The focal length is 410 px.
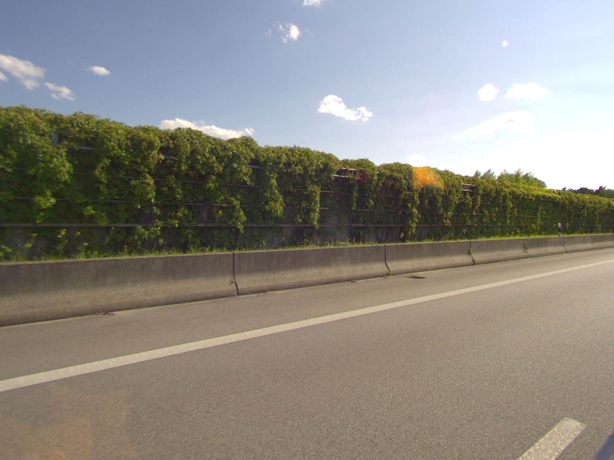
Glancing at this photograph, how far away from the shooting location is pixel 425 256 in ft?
42.5

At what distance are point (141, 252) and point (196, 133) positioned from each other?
3000 mm

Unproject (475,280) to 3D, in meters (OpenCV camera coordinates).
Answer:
(4.38, 1.25, 10.52)

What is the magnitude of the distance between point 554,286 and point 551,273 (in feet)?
10.5

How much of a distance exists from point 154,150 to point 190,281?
3041 mm

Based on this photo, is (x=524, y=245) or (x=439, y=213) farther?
(x=524, y=245)

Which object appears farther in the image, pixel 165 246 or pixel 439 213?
pixel 439 213

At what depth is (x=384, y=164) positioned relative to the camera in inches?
576

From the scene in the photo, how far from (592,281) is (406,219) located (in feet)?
20.5

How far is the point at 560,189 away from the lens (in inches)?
1020

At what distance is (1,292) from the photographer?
6.01m

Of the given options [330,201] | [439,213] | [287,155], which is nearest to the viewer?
[287,155]

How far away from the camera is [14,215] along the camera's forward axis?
7490 mm

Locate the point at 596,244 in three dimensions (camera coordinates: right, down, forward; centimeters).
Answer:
(1744, 83, 2432)

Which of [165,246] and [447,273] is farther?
[447,273]

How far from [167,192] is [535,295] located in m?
8.21

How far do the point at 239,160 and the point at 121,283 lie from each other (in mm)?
4338

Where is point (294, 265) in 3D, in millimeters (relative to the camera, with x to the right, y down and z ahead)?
(-301, 794, 9543)

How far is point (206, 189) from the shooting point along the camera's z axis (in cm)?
1000

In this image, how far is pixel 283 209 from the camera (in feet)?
36.7

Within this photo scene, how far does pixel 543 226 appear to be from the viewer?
24.2 meters

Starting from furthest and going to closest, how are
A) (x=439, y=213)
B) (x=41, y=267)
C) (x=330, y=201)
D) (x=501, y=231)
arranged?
(x=501, y=231) > (x=439, y=213) > (x=330, y=201) > (x=41, y=267)

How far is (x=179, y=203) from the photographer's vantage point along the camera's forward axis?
31.0ft
